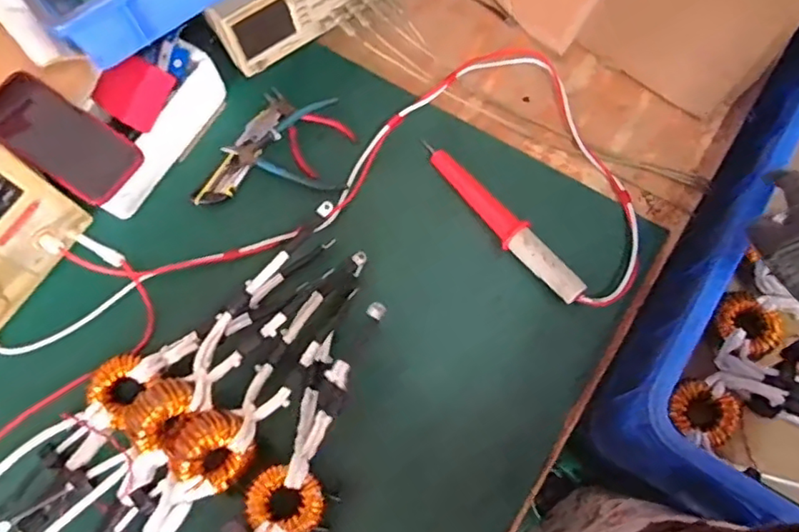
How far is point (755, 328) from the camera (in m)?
0.635
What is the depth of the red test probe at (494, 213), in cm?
67.6
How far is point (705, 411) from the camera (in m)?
0.604
